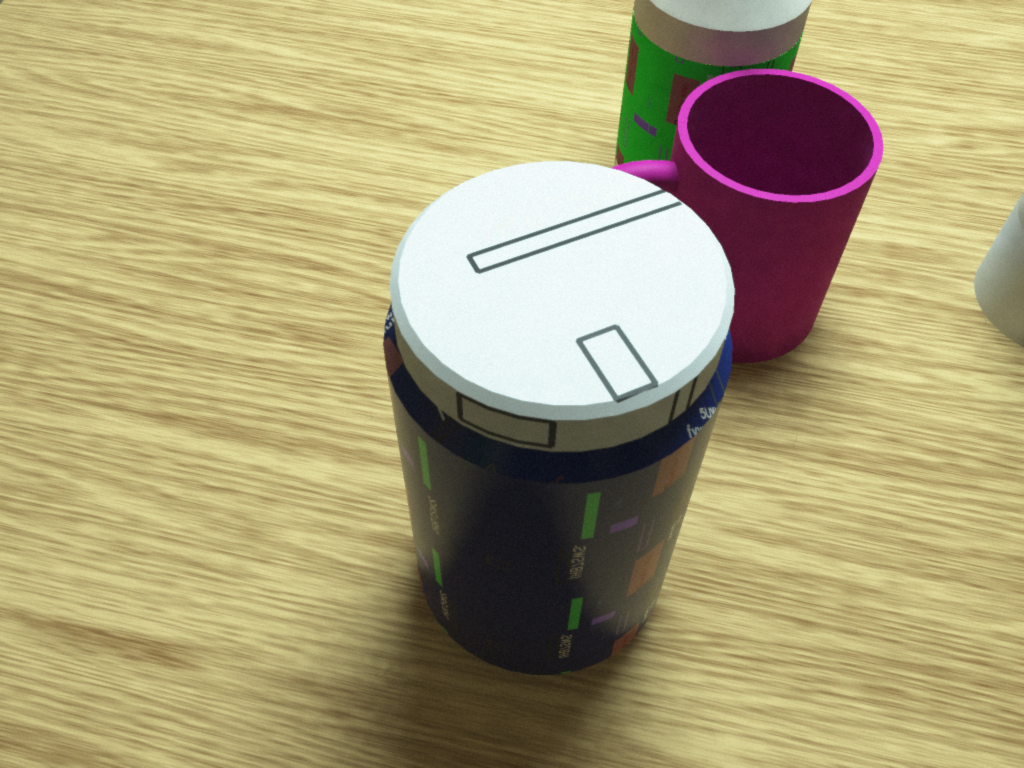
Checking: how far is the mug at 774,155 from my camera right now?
Roughly 13.9 inches from the viewpoint.
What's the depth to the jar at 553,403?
The camera is 7.0 inches from the jar at 553,403.
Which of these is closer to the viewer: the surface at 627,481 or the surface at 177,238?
The surface at 627,481, it seems.
